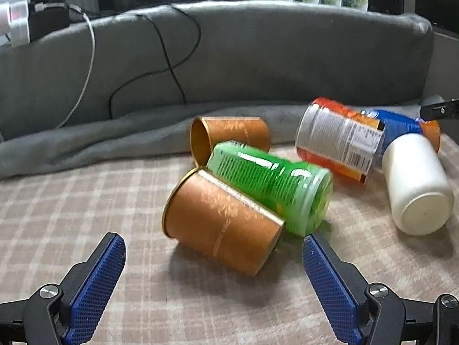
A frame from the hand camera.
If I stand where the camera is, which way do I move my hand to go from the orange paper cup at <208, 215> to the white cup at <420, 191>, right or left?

right

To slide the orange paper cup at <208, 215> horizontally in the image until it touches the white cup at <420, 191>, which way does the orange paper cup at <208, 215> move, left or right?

right

